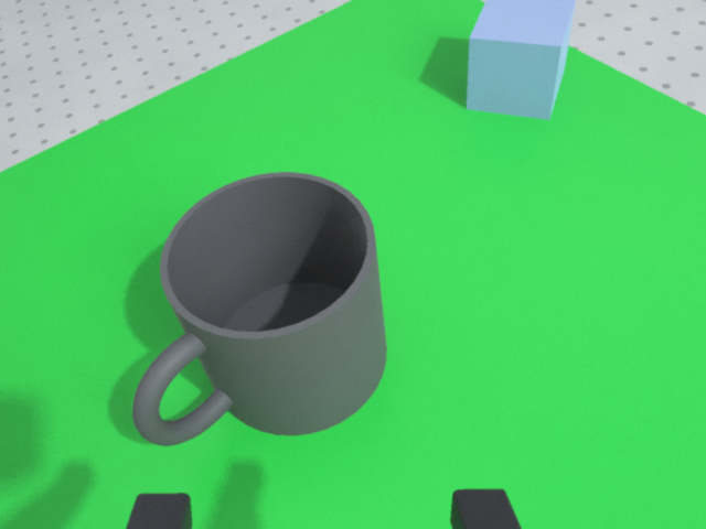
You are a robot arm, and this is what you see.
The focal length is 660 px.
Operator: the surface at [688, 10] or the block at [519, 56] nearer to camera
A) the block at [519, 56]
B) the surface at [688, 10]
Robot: A
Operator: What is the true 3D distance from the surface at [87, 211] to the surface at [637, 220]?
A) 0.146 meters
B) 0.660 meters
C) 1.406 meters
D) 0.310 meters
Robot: D
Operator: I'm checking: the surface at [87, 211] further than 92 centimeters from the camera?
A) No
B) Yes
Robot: A
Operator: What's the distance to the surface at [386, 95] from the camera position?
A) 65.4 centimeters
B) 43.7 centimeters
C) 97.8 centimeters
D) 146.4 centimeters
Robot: B
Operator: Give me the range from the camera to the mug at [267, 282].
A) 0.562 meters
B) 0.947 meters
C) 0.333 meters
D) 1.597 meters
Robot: C
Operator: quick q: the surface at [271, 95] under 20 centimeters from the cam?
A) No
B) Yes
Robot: A
